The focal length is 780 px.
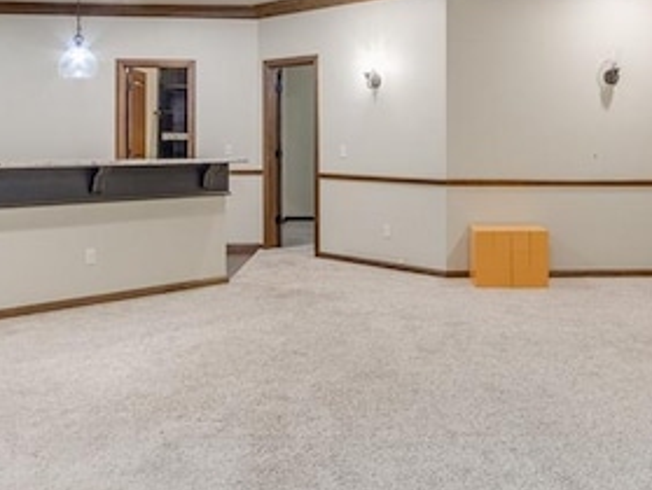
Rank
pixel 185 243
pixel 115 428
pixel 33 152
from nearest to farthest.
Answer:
pixel 115 428 < pixel 185 243 < pixel 33 152

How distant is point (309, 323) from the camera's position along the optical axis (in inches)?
208

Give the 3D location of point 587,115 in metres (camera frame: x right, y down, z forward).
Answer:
(2.26, -1.13, 6.66)

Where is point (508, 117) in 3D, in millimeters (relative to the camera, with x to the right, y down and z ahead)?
(1567, -1107, 6631)

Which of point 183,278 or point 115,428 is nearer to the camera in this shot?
point 115,428

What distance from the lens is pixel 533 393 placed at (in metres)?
3.92

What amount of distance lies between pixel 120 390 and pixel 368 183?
13.0 feet

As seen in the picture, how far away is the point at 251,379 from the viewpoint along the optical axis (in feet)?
13.4

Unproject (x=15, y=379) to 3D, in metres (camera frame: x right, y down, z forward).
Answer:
(-1.57, 0.66, 4.05)

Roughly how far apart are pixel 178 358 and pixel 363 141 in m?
3.53

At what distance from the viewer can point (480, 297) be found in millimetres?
6070

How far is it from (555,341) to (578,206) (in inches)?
89.7

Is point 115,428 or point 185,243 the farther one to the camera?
point 185,243

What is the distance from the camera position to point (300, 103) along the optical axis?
10.9 meters

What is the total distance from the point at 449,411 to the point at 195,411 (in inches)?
45.0

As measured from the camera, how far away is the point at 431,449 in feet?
10.6

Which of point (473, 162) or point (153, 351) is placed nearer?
point (153, 351)

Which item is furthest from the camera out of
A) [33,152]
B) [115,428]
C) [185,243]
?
[33,152]

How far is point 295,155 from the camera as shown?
10938 millimetres

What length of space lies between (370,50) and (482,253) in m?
2.20

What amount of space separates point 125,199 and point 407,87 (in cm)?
270

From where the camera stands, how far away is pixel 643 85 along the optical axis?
21.8ft

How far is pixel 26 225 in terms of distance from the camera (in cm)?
531
